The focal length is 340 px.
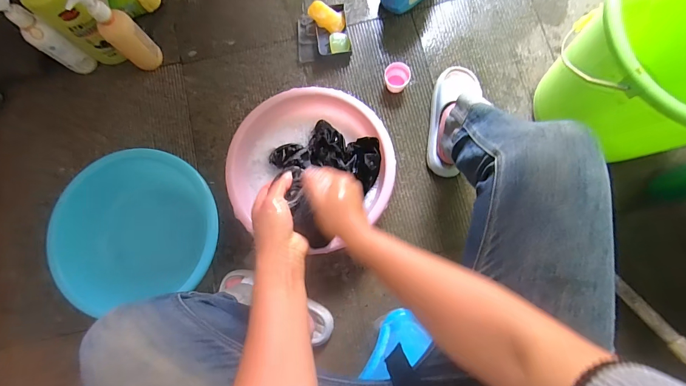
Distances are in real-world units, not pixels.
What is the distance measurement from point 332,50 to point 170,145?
0.461 metres

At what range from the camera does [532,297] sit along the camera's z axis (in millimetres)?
359

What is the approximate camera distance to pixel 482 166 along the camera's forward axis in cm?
47.4

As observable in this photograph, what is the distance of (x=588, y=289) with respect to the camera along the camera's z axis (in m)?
0.347

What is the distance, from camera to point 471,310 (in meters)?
0.325

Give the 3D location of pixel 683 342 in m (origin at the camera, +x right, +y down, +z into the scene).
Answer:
(0.621, 0.273, 0.626)

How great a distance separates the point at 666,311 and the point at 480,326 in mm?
673

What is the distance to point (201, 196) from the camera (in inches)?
29.19

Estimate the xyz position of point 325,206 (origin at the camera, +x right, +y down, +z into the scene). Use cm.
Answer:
(-2.1, 1.6, 41.2)

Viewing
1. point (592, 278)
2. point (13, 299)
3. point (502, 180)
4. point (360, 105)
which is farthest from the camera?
point (13, 299)

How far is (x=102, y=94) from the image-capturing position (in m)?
0.844

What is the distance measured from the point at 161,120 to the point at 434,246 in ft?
2.376

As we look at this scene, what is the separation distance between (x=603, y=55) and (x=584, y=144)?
0.276 metres

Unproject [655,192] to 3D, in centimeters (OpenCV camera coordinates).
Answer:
(63.4, -0.1, 69.7)

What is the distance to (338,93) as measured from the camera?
73.1cm

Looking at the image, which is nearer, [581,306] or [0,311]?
[581,306]

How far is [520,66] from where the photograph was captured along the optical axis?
831mm

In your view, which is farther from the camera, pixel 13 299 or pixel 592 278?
pixel 13 299

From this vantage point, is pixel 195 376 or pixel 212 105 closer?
pixel 195 376

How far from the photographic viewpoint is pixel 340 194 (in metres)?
0.418

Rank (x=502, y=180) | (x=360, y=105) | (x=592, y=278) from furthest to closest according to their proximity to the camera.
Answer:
(x=360, y=105) → (x=502, y=180) → (x=592, y=278)

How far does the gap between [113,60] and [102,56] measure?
0.027 m

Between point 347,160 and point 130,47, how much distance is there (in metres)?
0.560
